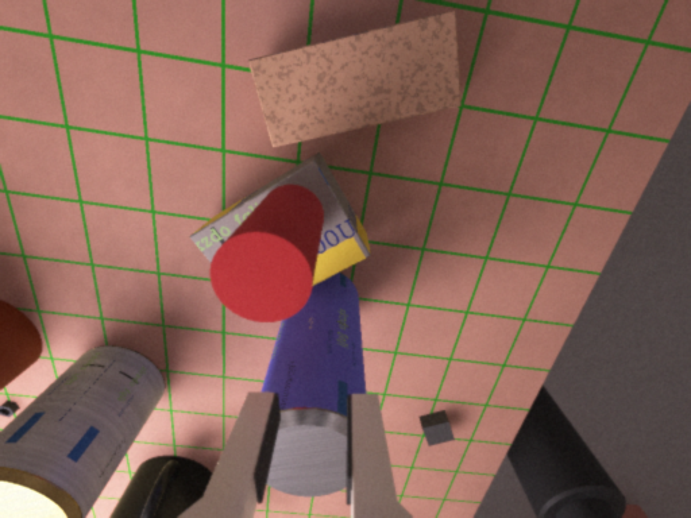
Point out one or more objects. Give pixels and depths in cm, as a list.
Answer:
- cylinder (270,256): 11.3 cm
- box (359,80): 17.1 cm
- nut (8,408): 29.6 cm
- can (316,389): 13.8 cm
- block (436,428): 30.1 cm

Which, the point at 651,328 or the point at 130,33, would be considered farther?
the point at 651,328

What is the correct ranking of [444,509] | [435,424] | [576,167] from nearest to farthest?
[576,167] → [435,424] → [444,509]

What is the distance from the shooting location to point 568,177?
221 mm

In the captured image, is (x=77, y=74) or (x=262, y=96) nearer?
(x=262, y=96)

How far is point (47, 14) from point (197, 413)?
310 mm

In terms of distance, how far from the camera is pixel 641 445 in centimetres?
153.8

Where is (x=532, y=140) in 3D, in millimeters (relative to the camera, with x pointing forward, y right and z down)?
(212, 120, -76)

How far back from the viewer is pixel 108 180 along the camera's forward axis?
0.220m

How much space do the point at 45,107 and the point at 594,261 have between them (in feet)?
1.265

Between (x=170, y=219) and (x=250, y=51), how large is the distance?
0.121m

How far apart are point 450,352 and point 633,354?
4.959 ft

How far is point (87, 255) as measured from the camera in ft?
0.796

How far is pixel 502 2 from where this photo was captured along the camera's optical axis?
0.182 metres

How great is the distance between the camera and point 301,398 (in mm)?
134

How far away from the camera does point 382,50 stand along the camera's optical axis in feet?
0.542

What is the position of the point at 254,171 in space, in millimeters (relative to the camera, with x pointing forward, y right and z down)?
(219, -61, -58)

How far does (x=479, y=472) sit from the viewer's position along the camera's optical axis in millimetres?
348
